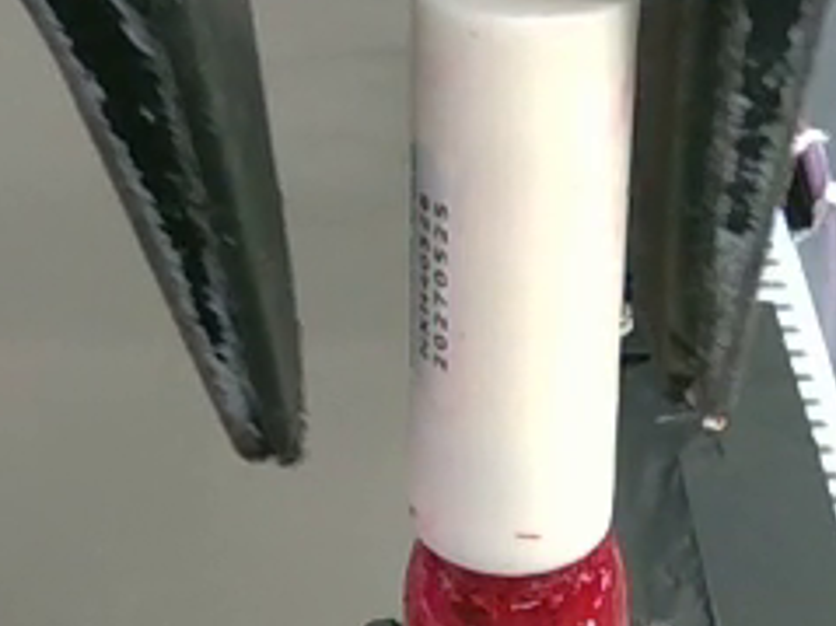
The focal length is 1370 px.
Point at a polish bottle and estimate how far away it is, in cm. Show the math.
Position in the image: (512, 617)
Edge pixels: (409, 445), (612, 448)
Apparent size = √((612 − 409)² + (448 − 445)²) = 203 px
Real size ≈ 1.5 cm
Distance from the camera = focal length × real size ÷ apparent size = 1370 × 1.5 ÷ 203 = 10.1 cm
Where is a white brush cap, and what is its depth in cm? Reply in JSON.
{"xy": [519, 22], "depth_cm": 8.1}
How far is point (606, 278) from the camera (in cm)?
9.4
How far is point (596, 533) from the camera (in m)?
0.11
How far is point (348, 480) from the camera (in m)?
0.45
